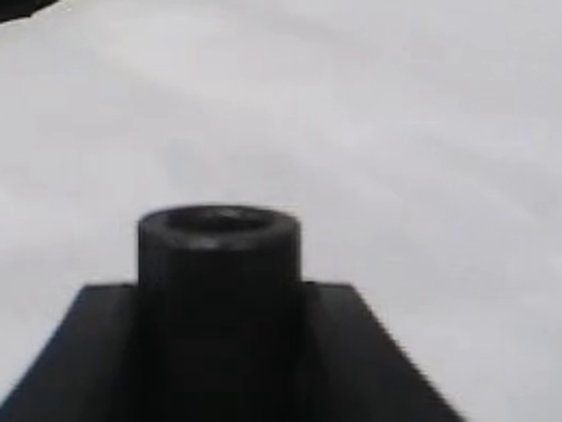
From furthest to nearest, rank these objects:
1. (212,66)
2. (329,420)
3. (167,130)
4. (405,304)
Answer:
(212,66) > (167,130) > (405,304) > (329,420)

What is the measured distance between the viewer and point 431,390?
96 millimetres

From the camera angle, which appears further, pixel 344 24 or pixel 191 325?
pixel 344 24

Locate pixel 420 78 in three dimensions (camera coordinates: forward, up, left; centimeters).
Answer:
(56.9, 7.0, -7.4)

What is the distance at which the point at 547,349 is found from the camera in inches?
14.97

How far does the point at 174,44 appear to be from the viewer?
0.565 metres

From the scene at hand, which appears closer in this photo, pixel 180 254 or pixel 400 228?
pixel 180 254

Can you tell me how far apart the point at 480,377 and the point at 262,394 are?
10.38 inches

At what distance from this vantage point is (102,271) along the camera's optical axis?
38.2 cm

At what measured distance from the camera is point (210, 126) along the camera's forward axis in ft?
1.608

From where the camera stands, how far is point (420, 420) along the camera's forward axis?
0.294 feet

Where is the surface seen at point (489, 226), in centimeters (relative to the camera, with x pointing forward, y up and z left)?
(44.7, -0.5, -8.4)

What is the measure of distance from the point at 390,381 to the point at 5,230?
1.043ft

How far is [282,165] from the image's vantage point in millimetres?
467

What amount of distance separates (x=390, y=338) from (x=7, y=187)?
33.7 cm

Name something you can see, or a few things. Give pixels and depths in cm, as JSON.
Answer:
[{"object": "sleeve", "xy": [219, 386], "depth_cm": 10.8}]

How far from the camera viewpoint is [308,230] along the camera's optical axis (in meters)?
0.424
